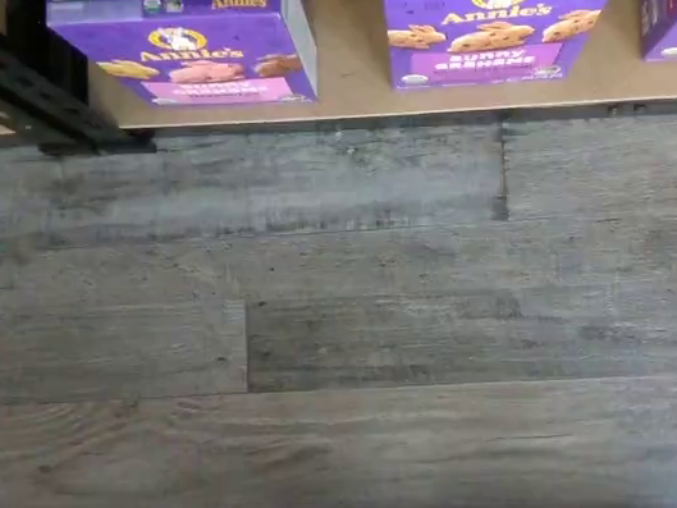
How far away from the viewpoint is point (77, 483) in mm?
699

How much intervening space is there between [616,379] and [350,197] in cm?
28.1

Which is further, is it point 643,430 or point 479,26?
point 643,430

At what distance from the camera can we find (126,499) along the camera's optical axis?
0.69 m

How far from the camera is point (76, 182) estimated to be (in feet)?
2.40

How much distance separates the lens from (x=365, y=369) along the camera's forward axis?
682 mm

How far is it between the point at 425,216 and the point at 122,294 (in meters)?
0.29

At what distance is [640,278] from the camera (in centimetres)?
66.6

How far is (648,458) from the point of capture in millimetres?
648

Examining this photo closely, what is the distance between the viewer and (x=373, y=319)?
68.6 cm

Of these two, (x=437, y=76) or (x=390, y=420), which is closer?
(x=437, y=76)

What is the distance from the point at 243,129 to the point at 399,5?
27.9 centimetres

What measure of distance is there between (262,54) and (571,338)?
14.11 inches

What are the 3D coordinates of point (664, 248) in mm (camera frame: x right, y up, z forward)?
(282, 4, 668)

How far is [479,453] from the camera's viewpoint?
2.173 feet

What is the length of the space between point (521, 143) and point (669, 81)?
13.0 centimetres

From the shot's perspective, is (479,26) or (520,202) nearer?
(479,26)

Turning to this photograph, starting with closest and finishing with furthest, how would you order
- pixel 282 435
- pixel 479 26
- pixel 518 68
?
pixel 479 26, pixel 518 68, pixel 282 435

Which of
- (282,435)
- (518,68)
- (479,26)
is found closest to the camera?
(479,26)

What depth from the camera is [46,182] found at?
73.5cm

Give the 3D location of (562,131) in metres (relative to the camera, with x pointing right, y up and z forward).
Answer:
(0.199, 0.109, 0.689)

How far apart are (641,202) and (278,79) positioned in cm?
33.6

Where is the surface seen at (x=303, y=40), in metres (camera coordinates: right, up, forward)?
(-0.024, 0.151, 0.551)
